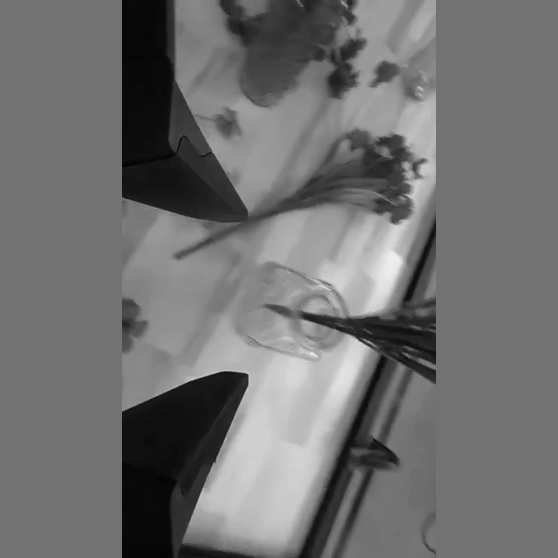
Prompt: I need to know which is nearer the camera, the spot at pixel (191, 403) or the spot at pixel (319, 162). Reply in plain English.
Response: The spot at pixel (191, 403), I think.

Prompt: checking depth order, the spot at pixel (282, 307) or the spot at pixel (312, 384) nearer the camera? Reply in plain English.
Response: It's the spot at pixel (282, 307).

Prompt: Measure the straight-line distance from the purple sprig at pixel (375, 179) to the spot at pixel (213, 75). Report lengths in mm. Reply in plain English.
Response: ~211 millimetres

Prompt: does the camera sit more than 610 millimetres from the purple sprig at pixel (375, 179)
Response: no

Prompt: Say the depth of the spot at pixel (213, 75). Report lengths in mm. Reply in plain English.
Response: Around 290 millimetres.

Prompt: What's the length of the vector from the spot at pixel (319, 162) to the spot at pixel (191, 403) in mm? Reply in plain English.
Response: Looks like 323 millimetres.

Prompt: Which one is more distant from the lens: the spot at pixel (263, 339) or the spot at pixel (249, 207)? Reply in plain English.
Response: Probably the spot at pixel (249, 207).

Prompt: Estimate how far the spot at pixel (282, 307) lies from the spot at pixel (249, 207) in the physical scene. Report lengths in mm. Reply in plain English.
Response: About 143 millimetres apart.

